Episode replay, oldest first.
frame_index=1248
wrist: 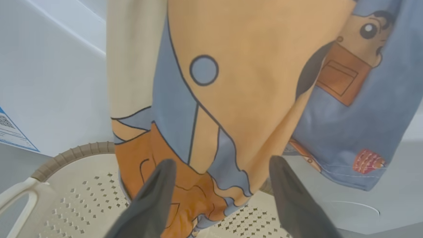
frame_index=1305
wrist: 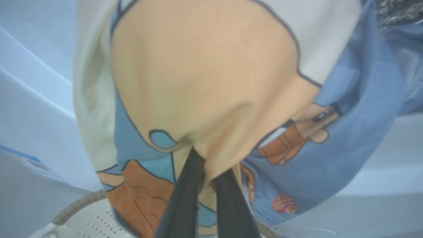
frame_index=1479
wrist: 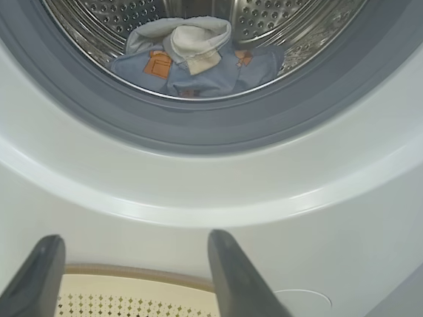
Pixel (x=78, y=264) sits 37.6 centimetres from the camera.
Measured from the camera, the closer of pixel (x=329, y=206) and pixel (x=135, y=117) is pixel (x=135, y=117).
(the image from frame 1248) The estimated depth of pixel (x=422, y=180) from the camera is 19.9 centimetres.
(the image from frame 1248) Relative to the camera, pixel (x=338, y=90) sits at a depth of 10.8 centimetres.
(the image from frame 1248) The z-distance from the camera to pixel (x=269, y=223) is 25.5 centimetres.
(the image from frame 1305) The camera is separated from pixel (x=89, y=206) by 17.3 centimetres.
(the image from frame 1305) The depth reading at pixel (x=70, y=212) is 16.5 centimetres.
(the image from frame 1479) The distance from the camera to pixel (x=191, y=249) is 37.5 centimetres.
